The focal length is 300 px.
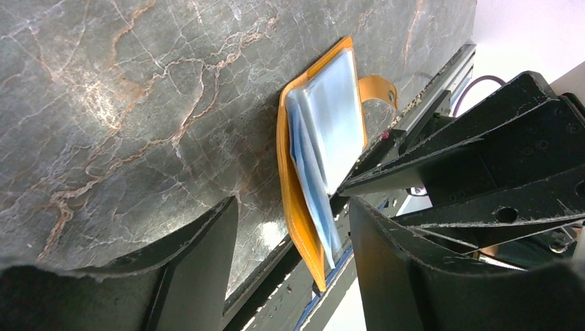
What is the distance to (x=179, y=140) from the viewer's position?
0.14 meters

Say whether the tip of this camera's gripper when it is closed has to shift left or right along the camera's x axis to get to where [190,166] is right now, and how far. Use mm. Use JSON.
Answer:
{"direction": "left", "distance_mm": 50}

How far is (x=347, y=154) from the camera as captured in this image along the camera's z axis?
24.5cm

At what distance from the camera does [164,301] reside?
64 millimetres

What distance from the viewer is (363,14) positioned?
9.36 inches

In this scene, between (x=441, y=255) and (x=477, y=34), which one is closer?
(x=441, y=255)

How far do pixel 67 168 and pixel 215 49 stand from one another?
3.11 inches

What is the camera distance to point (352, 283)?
344mm

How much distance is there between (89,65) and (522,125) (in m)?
0.21

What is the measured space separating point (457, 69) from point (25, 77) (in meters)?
0.58

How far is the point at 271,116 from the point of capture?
181 millimetres

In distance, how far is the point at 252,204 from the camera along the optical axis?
0.612 feet

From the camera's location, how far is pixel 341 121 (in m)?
0.23

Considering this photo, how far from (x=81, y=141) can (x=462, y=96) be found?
59.0cm

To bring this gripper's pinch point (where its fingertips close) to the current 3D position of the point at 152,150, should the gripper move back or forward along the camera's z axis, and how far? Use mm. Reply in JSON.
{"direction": "back", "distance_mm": 22}

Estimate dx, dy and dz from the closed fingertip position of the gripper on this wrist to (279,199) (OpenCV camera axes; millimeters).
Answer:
(-10, 4, 58)

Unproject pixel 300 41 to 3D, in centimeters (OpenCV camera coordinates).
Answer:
(0.2, -7.8, 18.6)

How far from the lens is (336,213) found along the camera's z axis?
28.3cm

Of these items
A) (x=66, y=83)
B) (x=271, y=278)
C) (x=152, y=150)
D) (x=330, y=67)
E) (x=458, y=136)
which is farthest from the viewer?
(x=271, y=278)

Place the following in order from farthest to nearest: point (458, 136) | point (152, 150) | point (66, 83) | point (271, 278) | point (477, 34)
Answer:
1. point (477, 34)
2. point (271, 278)
3. point (458, 136)
4. point (152, 150)
5. point (66, 83)

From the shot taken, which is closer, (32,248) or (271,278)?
(32,248)

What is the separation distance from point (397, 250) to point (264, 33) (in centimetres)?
13.3

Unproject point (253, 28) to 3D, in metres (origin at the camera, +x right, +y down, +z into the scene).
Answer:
(-0.023, -0.072, 0.155)

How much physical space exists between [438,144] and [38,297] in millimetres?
185

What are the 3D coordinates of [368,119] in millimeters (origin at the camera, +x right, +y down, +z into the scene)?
(68, -45, 287)

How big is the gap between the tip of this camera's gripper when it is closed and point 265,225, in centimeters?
6.0
